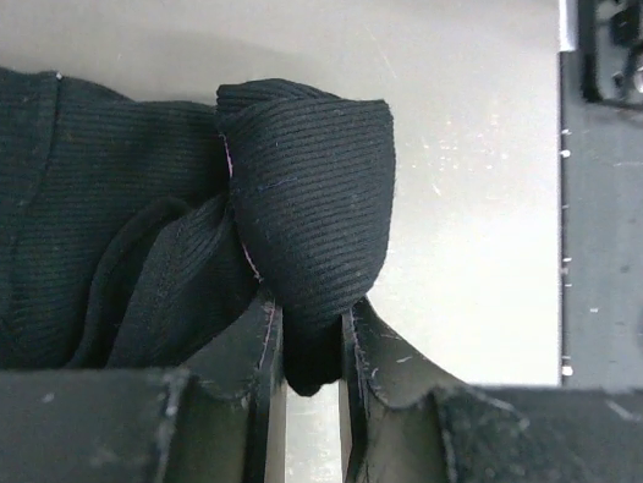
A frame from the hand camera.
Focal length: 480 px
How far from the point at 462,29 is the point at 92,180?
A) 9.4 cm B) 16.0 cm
B) 16.0 cm

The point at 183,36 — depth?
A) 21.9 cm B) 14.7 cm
B) 14.7 cm

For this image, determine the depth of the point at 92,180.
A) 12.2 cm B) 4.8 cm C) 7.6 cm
A) 12.2 cm

